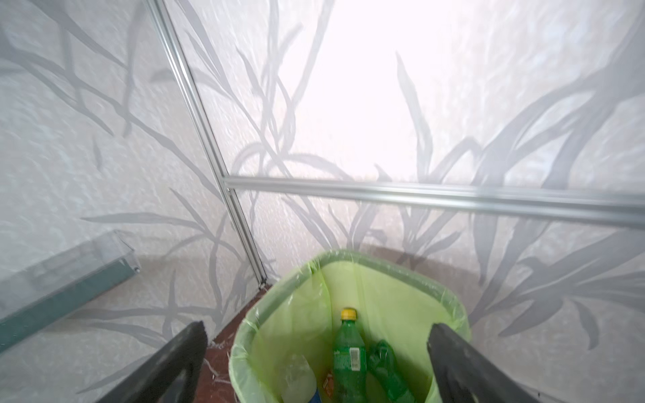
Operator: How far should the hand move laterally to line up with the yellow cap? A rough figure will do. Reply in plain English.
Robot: With respect to the gripper tips, the lateral displacement of the yellow cap is 7 cm right.
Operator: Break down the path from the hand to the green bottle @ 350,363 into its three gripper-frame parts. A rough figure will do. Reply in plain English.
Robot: Using the gripper's own axes, the move from the fingertips to the green bottle @ 350,363 is 7 cm right, 33 cm down and 18 cm forward.
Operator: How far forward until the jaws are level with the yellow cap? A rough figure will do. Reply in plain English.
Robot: The yellow cap lies ahead of the gripper tips, along the gripper axis, by 25 cm.
